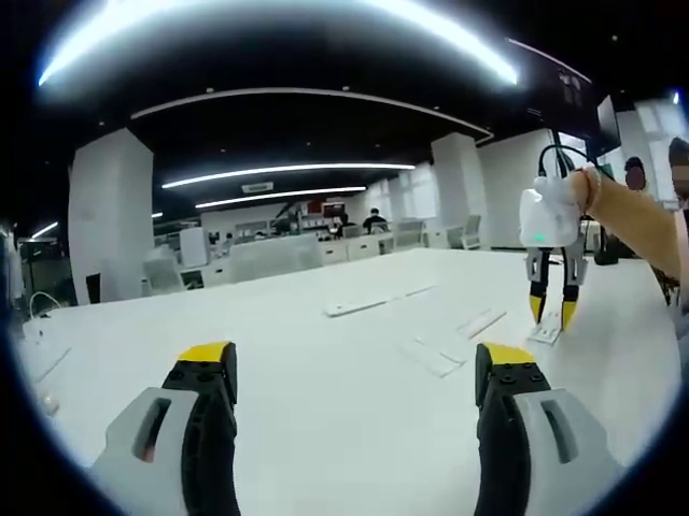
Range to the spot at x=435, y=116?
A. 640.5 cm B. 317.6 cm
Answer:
B.
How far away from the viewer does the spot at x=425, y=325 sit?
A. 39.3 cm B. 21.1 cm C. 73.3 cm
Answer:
A.
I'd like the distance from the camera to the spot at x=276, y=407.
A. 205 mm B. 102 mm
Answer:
A.
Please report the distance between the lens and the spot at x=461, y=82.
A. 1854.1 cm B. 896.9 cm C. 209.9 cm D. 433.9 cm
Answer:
C.
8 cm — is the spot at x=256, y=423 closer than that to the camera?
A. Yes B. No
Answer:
B.
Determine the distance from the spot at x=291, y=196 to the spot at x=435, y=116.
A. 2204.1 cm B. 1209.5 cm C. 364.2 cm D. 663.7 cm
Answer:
C.
